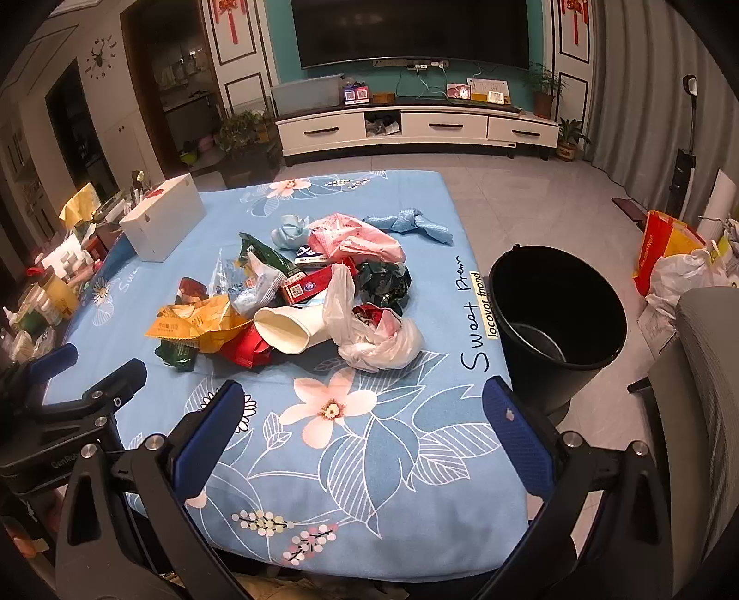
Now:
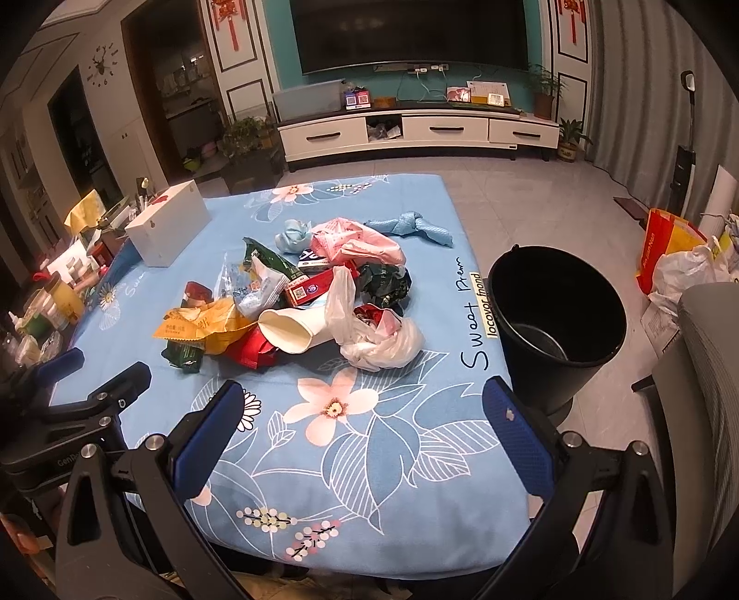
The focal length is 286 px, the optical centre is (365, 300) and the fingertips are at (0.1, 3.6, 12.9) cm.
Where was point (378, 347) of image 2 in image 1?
[377, 348]
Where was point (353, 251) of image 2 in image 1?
[351, 248]
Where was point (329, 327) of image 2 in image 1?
[327, 326]
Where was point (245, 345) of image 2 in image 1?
[240, 344]
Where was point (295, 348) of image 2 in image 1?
[292, 348]
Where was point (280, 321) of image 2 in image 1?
[276, 320]
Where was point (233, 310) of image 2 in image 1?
[227, 308]
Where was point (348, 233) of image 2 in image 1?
[346, 229]
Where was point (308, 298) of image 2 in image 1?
[305, 296]
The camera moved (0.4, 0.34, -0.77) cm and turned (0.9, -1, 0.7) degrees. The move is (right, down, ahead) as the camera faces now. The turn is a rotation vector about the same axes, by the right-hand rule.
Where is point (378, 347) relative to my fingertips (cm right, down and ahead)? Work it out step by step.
Same point in image 1: (377, 348)
Lens distortion: small
Without the rotation = (377, 348) rotated by (-0.9, 1, -0.7) degrees = (383, 352)
Parallax in x = 383 - 378 = 5 px, too small to triangulate
Estimated depth: about 25.3 cm
Right of the camera: about 1.2 cm
Down from the camera: about 4.3 cm
From the fingertips = (right, down, depth) - fingertips = (1.2, 4.3, 25.3) - (0.1, 3.6, 12.9) = (1.1, 0.7, 12.4) cm
Between the fingers? no
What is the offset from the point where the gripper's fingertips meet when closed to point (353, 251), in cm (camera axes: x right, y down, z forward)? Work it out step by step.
Same point in image 1: (351, 248)
Lens distortion: small
Without the rotation = (351, 248) rotated by (-0.9, 1, -0.7) degrees = (355, 253)
Parallax in x = 355 - 353 = 2 px, too small to triangulate
Estimated depth: about 33.2 cm
Right of the camera = (x - centre x) * depth / focal length = (353 - 365) * 33.2 / 286 = -1.4 cm
Down from the camera = (y - centre y) * depth / focal length = (251 - 300) * 33.2 / 286 = -5.7 cm
From the fingertips = (right, down, depth) - fingertips = (-1.4, -5.7, 33.2) - (0.1, 3.6, 12.9) = (-1.5, -9.3, 20.3) cm
Between the fingers? no
